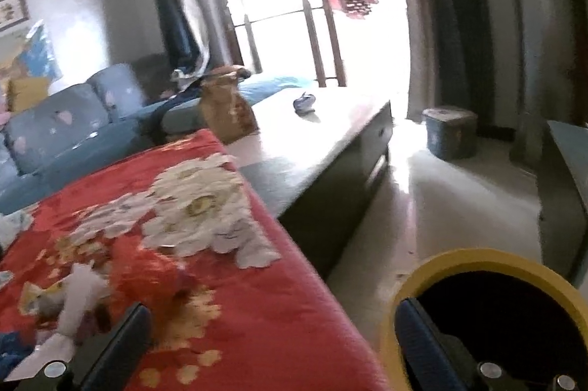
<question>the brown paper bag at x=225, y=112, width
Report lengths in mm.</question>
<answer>Looks like 166 millimeters.</answer>
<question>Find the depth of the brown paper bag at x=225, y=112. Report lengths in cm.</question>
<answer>The camera is 104.6 centimeters from the brown paper bag at x=225, y=112.</answer>
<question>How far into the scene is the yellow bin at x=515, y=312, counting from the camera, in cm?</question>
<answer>Maybe 27.6 centimeters.</answer>
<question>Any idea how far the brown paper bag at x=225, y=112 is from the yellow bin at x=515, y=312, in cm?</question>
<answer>My estimate is 102.2 centimeters.</answer>
